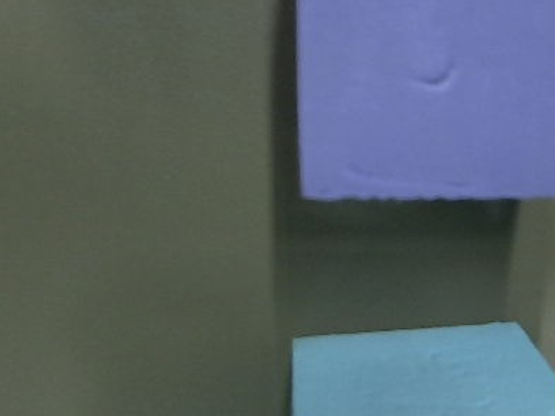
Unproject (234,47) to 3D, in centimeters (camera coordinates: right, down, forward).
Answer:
(-1.0, -3.9, 16.0)

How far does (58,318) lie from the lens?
0.600 feet

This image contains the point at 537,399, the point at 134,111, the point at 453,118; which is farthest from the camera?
the point at 134,111

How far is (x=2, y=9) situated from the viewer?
15.9 cm

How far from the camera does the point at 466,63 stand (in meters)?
0.102

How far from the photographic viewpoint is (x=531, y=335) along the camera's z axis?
0.184 m

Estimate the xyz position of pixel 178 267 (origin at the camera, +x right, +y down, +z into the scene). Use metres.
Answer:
(-0.026, 0.016, 0.178)

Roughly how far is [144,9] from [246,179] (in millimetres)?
49

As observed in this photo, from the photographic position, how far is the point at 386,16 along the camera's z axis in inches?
3.97

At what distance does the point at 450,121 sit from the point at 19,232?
119 mm

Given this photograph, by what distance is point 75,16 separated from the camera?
6.25 inches

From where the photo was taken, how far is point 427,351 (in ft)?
0.532

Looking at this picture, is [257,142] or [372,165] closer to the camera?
[372,165]

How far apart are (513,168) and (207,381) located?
0.114 m

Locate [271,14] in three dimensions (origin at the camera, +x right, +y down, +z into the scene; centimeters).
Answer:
(-0.1, -4.7, 15.7)

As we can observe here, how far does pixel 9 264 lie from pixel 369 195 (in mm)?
111

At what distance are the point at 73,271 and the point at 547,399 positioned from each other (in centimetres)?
12.0

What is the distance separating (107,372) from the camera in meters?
0.188

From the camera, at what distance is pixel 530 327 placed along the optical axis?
0.183m

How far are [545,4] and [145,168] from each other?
106 millimetres

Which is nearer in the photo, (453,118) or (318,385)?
(453,118)

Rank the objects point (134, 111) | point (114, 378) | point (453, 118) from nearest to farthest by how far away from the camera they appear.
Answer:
point (453, 118) → point (134, 111) → point (114, 378)

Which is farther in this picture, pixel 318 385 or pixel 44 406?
pixel 44 406
